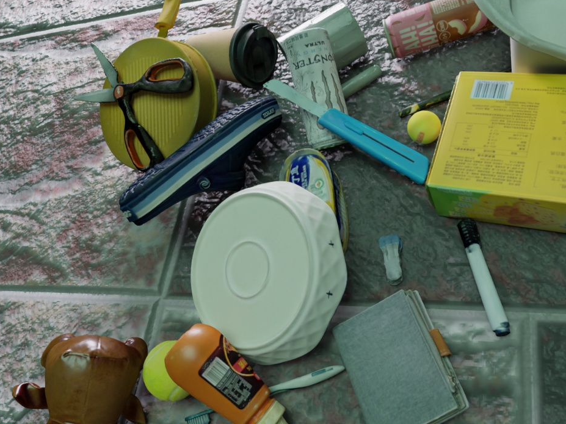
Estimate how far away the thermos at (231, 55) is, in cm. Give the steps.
Edges: (186, 42), (277, 42)
Physical size parallel to the image plane ≈ 13.6 cm
Size in pixels = 277 - 186 = 91 px
Focal length ≈ 560 px
Distance from the camera = focal length * physical size / size in pixels = 560 * 13.6 / 91 = 83.7 cm
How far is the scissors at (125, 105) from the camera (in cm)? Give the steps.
Edges: (176, 57), (142, 171)
Physical size parallel to the image plane ≈ 16.6 cm
Size in pixels = sqrt((176 - 142)^2 + (171 - 57)^2) = 119 px
Distance from the camera = focal length * physical size / size in pixels = 560 * 16.6 / 119 = 78.1 cm
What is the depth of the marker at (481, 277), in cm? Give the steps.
Edges: (464, 218), (503, 335)
Physical size parallel to the image plane ≈ 12.8 cm
Size in pixels = sqrt((503 - 464)^2 + (335 - 218)^2) = 123 px
Distance from the camera = focal length * physical size / size in pixels = 560 * 12.8 / 123 = 58.3 cm
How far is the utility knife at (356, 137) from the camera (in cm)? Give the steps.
Edges: (269, 80), (427, 173)
Physical size parallel to the image plane ≈ 21.9 cm
Size in pixels = sqrt((427 - 269)^2 + (173 - 80)^2) = 183 px
Distance from the camera = focal length * physical size / size in pixels = 560 * 21.9 / 183 = 67.0 cm
